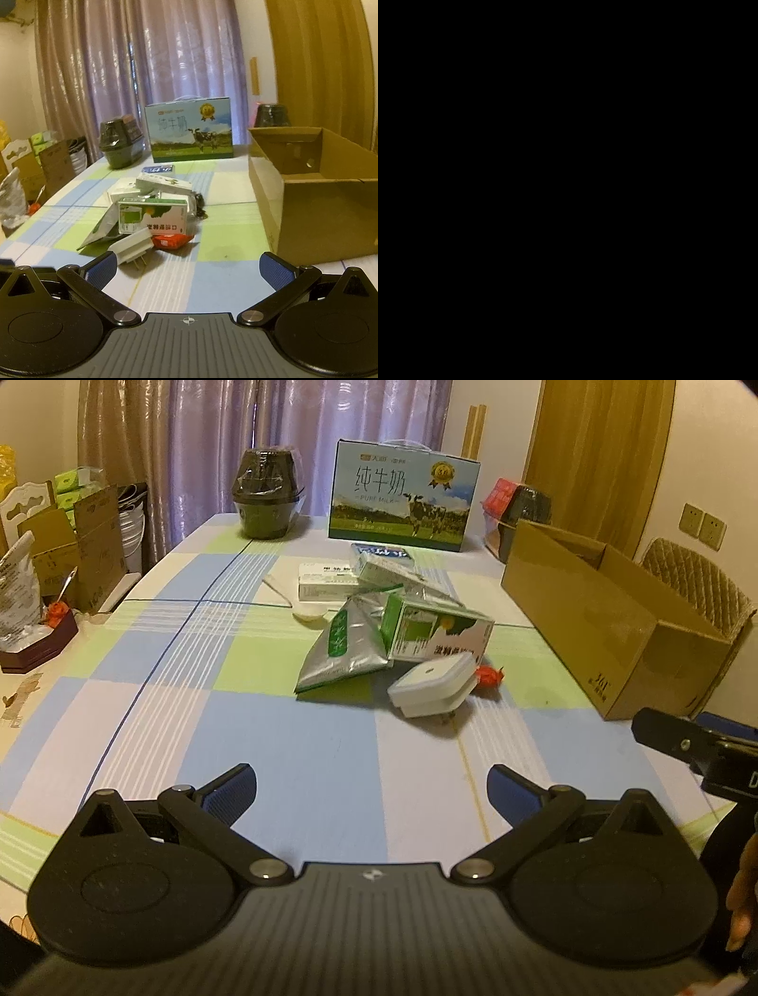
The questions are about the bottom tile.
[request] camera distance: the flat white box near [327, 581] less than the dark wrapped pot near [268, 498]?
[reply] yes
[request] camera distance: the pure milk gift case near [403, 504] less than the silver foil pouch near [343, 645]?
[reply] no
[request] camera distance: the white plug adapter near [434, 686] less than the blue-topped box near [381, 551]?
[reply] yes
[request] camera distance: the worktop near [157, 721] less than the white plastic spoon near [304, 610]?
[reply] yes
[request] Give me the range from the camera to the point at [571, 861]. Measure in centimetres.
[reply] It's 5.6cm away.
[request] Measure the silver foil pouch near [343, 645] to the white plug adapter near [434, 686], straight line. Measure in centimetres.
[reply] Just about 9.2cm.
